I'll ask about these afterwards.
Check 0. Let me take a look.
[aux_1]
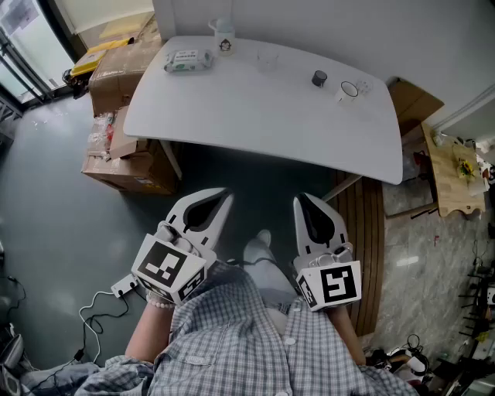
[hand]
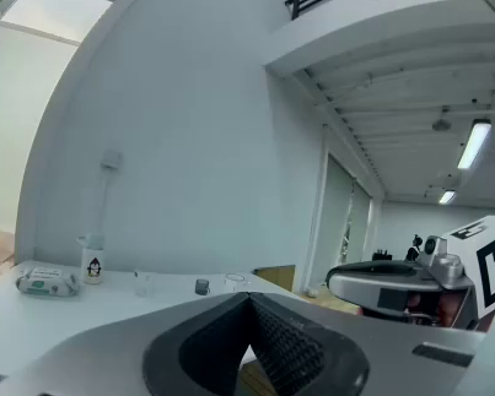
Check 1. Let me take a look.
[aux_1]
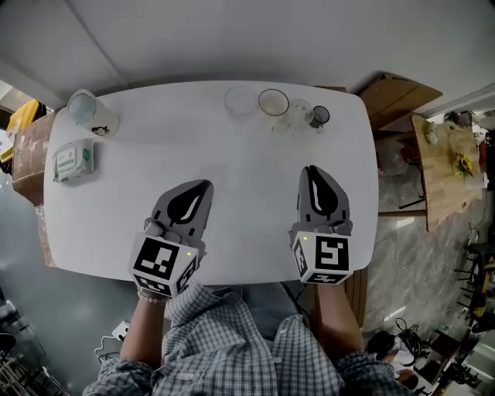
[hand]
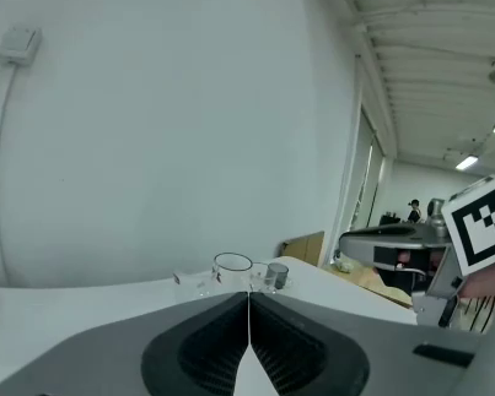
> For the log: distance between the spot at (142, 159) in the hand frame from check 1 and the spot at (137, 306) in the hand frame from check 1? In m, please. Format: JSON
{"answer_m": 0.35}
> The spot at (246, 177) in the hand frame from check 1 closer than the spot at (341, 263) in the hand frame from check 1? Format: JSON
{"answer": true}
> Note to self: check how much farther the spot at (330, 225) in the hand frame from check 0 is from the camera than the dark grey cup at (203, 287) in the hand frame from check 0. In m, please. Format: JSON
{"answer_m": 2.10}
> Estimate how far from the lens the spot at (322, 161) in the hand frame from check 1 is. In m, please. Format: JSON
{"answer_m": 1.16}
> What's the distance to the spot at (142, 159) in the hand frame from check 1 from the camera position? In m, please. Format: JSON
{"answer_m": 0.44}
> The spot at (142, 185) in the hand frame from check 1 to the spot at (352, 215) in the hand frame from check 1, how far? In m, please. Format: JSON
{"answer_m": 3.28}
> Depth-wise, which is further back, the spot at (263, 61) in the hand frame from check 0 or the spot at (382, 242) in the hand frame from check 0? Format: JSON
{"answer": "spot at (382, 242) in the hand frame from check 0"}
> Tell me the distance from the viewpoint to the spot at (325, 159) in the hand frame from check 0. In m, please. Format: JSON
{"answer_m": 2.09}
